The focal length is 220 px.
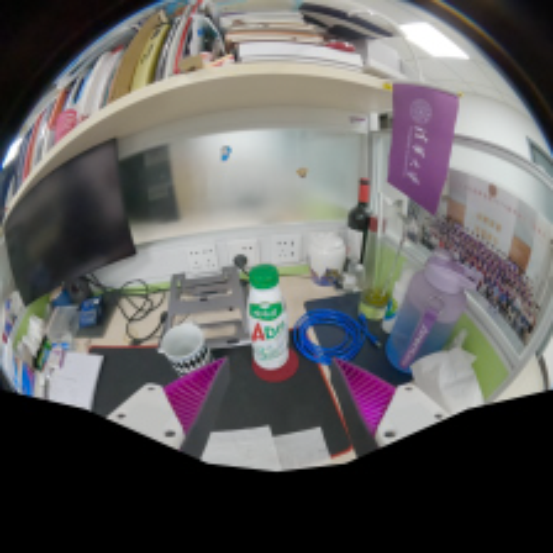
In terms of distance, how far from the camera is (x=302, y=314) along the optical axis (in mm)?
503

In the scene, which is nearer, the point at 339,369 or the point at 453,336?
the point at 339,369

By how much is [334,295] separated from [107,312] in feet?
2.258

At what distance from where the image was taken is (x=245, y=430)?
0.882 ft

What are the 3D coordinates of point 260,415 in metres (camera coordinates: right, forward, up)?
(-0.028, 0.295, -0.228)

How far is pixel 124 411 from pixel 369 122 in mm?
690

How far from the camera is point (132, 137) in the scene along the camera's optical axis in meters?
0.361

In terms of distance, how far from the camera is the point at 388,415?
2.64 inches

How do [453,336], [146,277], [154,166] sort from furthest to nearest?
[146,277], [154,166], [453,336]

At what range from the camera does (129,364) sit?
368mm

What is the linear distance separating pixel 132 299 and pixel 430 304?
0.745 meters

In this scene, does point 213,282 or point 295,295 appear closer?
point 213,282

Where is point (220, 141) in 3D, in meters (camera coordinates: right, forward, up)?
(-0.142, 0.449, 0.332)

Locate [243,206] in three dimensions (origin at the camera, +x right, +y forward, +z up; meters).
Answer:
(-0.093, 0.554, 0.185)

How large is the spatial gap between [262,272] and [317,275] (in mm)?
302

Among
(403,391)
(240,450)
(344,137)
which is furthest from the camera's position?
(344,137)

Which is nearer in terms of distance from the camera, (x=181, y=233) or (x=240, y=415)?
(x=240, y=415)

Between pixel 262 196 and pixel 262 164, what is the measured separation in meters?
0.088

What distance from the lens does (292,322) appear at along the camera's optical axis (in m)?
0.485

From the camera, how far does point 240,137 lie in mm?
450

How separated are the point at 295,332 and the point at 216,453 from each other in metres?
0.296

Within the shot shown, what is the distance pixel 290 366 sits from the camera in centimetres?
37.9

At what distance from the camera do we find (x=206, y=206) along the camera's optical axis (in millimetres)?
535
